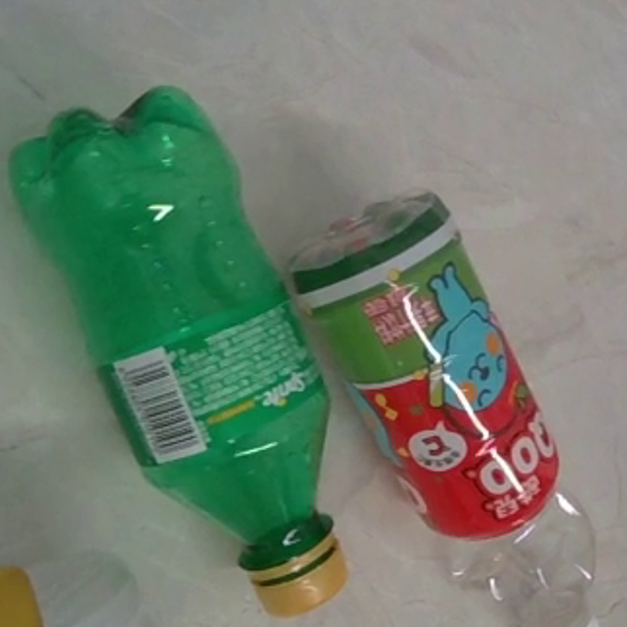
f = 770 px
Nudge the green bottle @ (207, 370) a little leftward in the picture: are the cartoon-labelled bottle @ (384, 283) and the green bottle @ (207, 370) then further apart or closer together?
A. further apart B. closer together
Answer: A
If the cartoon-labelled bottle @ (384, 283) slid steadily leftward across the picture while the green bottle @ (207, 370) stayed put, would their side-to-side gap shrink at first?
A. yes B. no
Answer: A
